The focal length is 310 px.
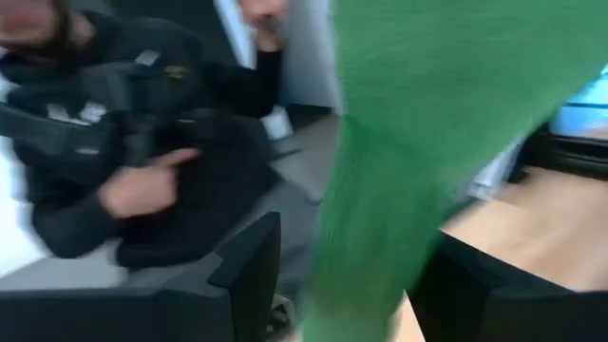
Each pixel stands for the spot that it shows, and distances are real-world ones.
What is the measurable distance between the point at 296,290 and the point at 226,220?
26.4 cm

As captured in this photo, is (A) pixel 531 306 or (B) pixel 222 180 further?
(B) pixel 222 180

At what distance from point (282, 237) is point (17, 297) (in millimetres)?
517

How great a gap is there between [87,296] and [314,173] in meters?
2.158

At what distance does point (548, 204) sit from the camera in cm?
37.1

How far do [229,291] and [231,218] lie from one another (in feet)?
1.693

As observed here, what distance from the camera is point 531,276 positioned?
62 mm

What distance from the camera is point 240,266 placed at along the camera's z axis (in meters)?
0.066

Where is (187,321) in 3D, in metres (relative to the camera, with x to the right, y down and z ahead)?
(-0.017, 0.021, 0.042)

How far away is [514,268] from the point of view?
6.5cm

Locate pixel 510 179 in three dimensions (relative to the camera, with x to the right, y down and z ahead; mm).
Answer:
(286, 10, 434)

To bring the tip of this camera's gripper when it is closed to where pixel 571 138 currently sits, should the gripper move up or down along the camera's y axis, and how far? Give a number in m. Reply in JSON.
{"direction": "up", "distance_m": 0.068}

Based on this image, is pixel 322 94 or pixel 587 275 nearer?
pixel 587 275

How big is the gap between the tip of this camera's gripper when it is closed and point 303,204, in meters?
0.514

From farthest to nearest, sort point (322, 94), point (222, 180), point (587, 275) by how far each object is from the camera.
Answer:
point (322, 94) > point (222, 180) > point (587, 275)

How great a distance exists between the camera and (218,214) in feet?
1.773

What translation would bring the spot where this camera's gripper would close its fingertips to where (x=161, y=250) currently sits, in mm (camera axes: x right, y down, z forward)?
(-251, 108, 385)

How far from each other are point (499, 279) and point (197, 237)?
0.513 meters

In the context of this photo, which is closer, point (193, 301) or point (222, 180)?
point (193, 301)

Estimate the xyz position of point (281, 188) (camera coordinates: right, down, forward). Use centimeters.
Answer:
(-6.2, 3.6, 67.2)

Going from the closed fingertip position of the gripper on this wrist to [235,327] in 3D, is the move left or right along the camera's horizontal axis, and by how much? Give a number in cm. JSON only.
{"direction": "left", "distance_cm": 2.6}

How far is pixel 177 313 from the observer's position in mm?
39

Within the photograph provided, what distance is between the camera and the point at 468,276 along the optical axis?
0.063 meters

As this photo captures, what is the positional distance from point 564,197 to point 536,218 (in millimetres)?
55

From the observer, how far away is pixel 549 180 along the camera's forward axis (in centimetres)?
41.0

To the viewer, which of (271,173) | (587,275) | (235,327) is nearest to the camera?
(235,327)

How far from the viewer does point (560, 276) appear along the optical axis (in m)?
0.285
